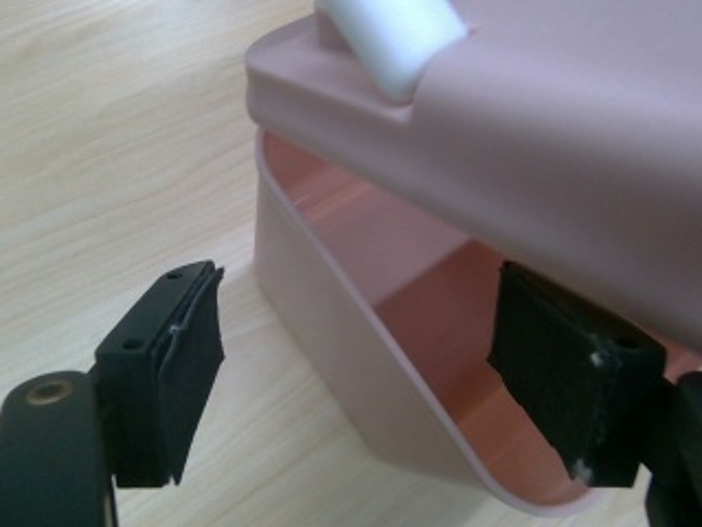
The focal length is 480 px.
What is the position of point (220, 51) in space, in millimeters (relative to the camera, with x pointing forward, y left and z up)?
(315, 89, 143)

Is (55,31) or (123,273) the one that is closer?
(123,273)

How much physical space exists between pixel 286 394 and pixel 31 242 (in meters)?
0.161

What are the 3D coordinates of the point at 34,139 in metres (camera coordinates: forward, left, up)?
(0.264, 0.187, 0.073)

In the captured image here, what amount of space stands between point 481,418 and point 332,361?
0.103 metres

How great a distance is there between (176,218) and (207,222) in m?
0.018

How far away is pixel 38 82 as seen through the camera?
276 mm

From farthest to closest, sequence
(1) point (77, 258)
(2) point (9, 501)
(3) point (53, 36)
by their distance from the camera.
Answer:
(3) point (53, 36), (1) point (77, 258), (2) point (9, 501)

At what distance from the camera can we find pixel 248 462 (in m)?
0.238

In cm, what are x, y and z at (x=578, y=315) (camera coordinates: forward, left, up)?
(7.9, -3.6, -0.8)

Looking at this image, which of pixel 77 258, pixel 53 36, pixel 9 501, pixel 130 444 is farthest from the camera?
pixel 53 36

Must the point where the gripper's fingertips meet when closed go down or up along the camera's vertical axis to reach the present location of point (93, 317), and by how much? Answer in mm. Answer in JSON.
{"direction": "down", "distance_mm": 21}

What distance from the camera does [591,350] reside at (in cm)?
7.2

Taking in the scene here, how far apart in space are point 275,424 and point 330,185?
145mm

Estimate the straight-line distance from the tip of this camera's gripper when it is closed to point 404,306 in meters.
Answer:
0.175

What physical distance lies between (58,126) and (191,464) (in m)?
0.210

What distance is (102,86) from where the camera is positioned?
0.286m

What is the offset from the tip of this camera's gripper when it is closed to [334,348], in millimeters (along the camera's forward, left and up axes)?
(94, 8, -29)

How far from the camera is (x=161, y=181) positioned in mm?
275

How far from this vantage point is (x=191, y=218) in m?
0.272

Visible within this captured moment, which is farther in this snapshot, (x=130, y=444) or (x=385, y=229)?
(x=385, y=229)

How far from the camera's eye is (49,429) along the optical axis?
56mm

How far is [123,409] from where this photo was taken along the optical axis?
0.219ft

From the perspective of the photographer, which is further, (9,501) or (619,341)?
(619,341)

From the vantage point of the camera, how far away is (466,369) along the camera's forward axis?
0.916 feet

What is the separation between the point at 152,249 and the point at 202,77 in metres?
0.123

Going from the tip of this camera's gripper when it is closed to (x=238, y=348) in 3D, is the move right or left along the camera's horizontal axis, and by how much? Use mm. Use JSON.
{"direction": "left", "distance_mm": 62}
